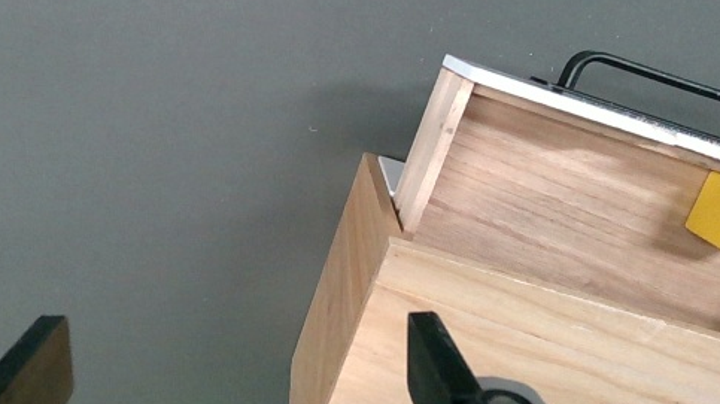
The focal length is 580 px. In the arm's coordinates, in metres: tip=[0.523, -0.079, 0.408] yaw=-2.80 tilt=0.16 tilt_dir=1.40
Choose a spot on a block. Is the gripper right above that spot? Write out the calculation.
Block: at (717, 219)
Where the gripper would land: (299, 100)
Gap right in the image: about 0.309 m
Gap up in the image: about -0.065 m
Image right, in the arm's axes = (cos(yaw), sin(yaw)) = (cos(-2.80), sin(-2.80)) = (-0.942, -0.335)
Image up, in the arm's axes = (-sin(yaw), cos(yaw)) = (0.335, -0.942)
Move = gap right * image right + gap up * image up = 0.309 * (-0.942, -0.335) + (-0.065) * (0.335, -0.942) = (-0.313, -0.042) m
New position = tip + move = (0.523, -0.079) + (-0.313, -0.042) = (0.210, -0.121) m
Distance to move = sqrt((-0.313)^2 + (-0.042)^2) = 0.316 m
Lined up (within 0.02 m)? 0.316 >= 0.02, so no
